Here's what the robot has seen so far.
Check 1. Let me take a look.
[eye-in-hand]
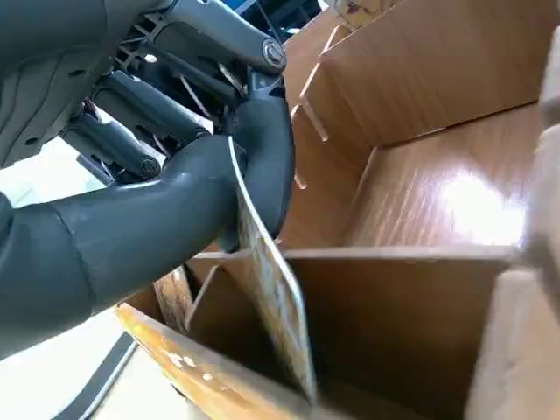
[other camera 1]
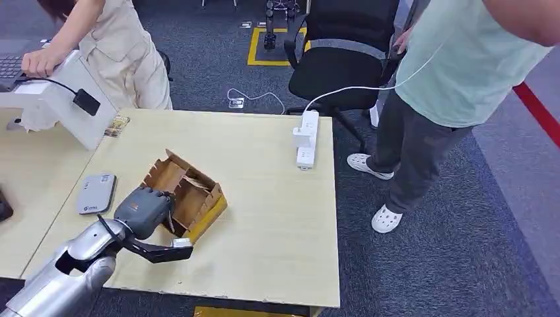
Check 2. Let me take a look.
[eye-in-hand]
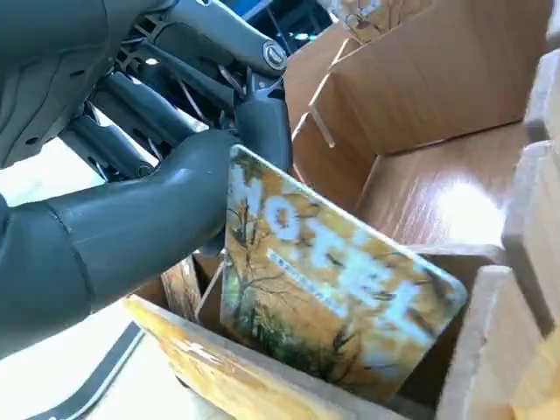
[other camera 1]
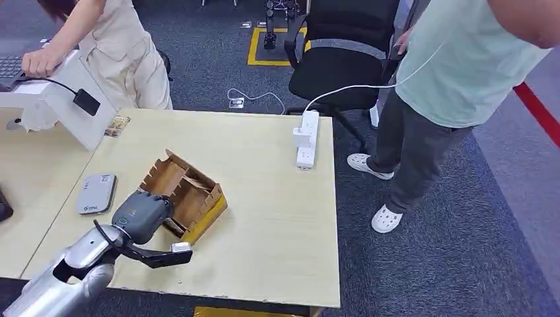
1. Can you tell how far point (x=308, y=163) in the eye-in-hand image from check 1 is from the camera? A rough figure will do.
0.15 m
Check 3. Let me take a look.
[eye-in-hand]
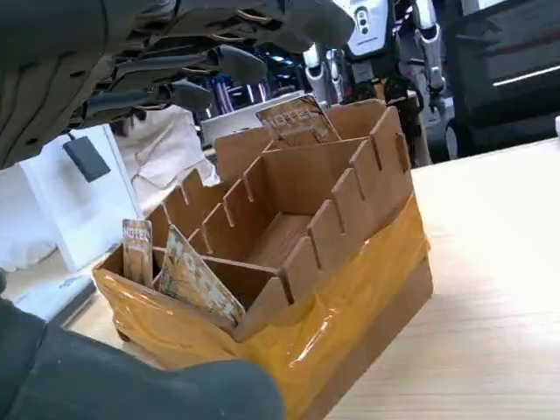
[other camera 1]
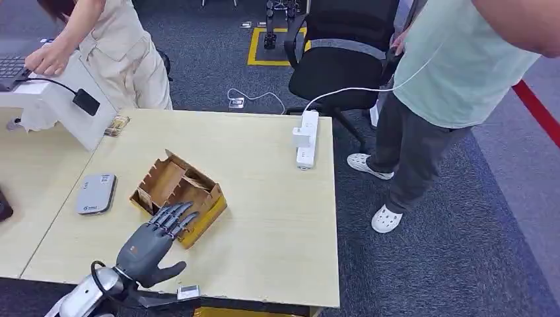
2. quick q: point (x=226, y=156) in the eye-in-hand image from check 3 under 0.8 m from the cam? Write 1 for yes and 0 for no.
1
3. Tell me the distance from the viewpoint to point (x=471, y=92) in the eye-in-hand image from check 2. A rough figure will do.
0.15 m
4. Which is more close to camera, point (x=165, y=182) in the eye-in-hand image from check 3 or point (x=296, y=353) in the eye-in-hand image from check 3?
point (x=296, y=353) in the eye-in-hand image from check 3
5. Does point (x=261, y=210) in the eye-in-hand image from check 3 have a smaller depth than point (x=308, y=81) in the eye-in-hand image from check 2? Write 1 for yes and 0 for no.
0
